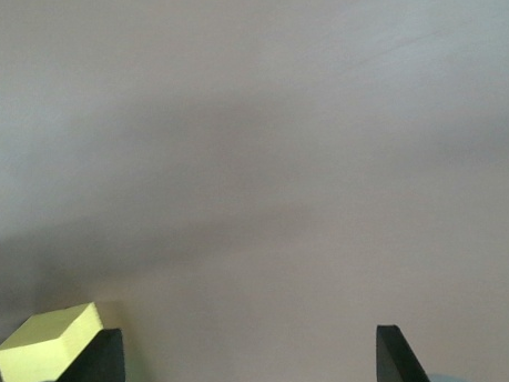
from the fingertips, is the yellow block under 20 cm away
no
